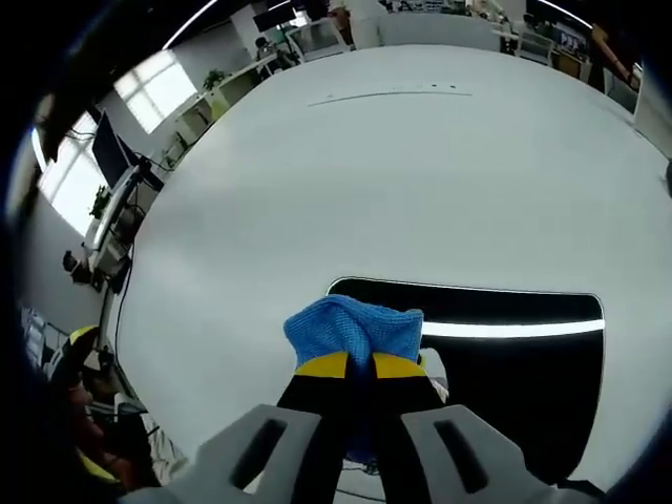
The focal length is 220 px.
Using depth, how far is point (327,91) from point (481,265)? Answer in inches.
16.7 inches.
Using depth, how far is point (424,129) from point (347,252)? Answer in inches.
7.2 inches.
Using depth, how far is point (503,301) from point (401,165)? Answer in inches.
6.1 inches.
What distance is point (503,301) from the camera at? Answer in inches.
4.7 inches.
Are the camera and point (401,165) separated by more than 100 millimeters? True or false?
True.
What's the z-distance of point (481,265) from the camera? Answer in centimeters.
13.8 centimeters.
